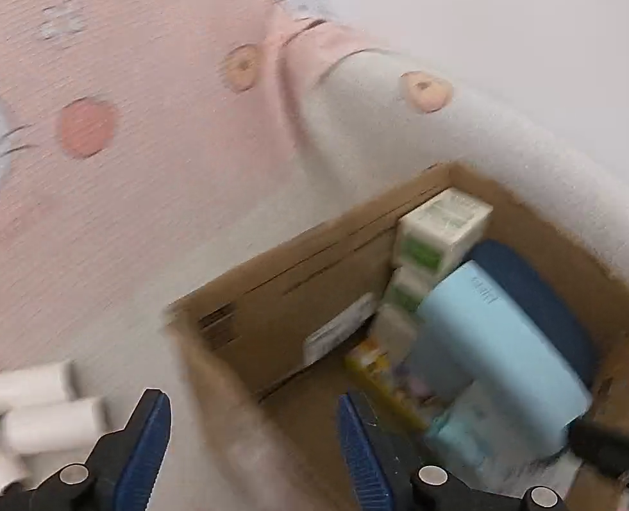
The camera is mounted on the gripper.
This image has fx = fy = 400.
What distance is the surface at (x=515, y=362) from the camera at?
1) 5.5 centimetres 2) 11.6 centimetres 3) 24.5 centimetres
3

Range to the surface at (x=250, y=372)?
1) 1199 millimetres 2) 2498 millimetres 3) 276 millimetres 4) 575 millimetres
3

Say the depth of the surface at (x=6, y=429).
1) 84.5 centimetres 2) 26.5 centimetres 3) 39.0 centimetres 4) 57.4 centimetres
2

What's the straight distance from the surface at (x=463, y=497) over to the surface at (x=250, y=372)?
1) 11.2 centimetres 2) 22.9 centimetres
2

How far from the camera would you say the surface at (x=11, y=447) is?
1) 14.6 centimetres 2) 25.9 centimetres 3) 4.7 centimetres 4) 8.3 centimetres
2

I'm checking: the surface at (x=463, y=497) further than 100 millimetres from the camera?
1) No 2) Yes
1

